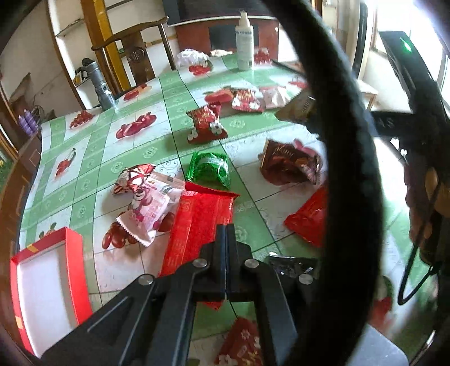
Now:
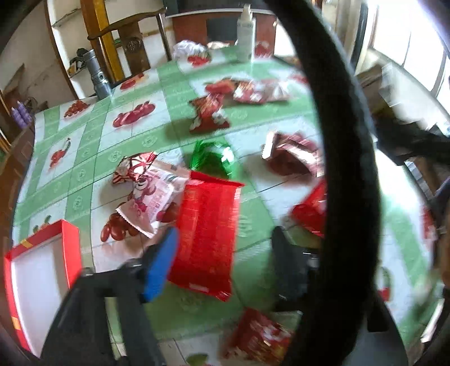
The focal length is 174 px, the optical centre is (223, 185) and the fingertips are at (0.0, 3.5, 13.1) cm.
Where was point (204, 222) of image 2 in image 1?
[197, 232]
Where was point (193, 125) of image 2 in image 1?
[190, 135]
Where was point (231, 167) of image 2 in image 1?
[227, 177]
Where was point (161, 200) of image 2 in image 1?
[157, 210]
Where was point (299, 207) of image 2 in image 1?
[296, 216]
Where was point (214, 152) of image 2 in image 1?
[210, 163]
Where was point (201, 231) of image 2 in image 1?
[194, 241]
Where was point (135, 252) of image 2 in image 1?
[134, 260]
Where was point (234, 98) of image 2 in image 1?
[234, 107]
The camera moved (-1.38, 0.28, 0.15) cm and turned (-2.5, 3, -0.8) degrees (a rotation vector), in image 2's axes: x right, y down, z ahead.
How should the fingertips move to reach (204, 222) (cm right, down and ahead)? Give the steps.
Match in image 1: (197, 232)
Lens distortion: small
Corrected for the turn = (197, 232) rotated by (2.5, -3, 0.8) degrees = (187, 224)
Disparity in x = 187 − 204 = -17 px
Pixels from centre = 187 − 223 = -36 px
Depth = (focal length × move right − pixels from centre × move ahead) ÷ disparity = (174 × (-1.38) − (-36) × 0.15) ÷ (-17) = (-240.12 − (-5.4)) ÷ (-17) = -234.72 ÷ (-17) = 13.8 cm
Right of the camera = (x − centre x) × depth ÷ focal length = (204 − 223) × 13.8 ÷ 174 = -1.5 cm
Down from the camera = (y − centre y) × depth ÷ focal length = (222 − 185) × 13.8 ÷ 174 = 2.9 cm
From the fingertips = (right, down, depth) − fingertips = (-1.5, 2.9, 13.8) − (0.0, 3.5, 13.1) = (-1.5, -0.6, 0.7) cm
Would the fingertips close on that exact spot? maybe
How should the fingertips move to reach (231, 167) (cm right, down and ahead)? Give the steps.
Match in image 1: (227, 177)
Lens distortion: small
Corrected for the turn = (227, 177) rotated by (2.5, -3, 0.8) degrees = (218, 169)
Disparity in x = 218 − 231 = -13 px
Pixels from centre = 218 − 223 = -5 px
Depth = (focal length × move right − pixels from centre × move ahead) ÷ disparity = (174 × (-1.38) − (-5) × 0.15) ÷ (-13) = (-240.12 − (-0.75)) ÷ (-13) = -239.37 ÷ (-13) = 18.4 cm
Right of the camera = (x − centre x) × depth ÷ focal length = (231 − 223) × 18.4 ÷ 174 = 0.8 cm
Down from the camera = (y − centre y) × depth ÷ focal length = (167 − 185) × 18.4 ÷ 174 = -1.9 cm
From the fingertips = (right, down, depth) − fingertips = (0.8, -1.9, 18.4) − (0.0, 3.5, 13.1) = (0.8, -5.4, 5.3) cm
Would the fingertips close on that exact spot? no
